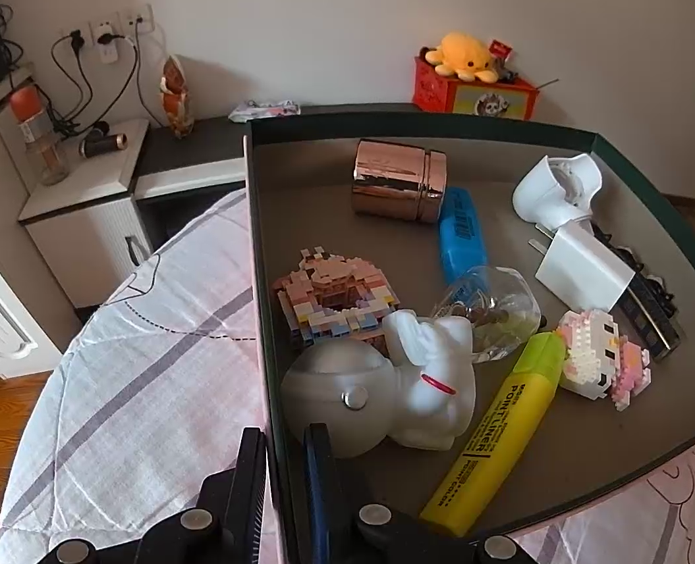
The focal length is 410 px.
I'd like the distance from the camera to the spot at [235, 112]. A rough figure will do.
104 cm or so.
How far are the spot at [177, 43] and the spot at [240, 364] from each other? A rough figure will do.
About 107 cm.
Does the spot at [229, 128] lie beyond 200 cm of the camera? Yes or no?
No.
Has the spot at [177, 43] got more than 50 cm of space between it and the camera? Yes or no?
Yes.
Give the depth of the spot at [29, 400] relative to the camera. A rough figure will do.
About 83 cm.
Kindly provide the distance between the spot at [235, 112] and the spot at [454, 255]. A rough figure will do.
It comes to 102 cm.
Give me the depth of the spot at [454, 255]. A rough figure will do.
21 cm from the camera.
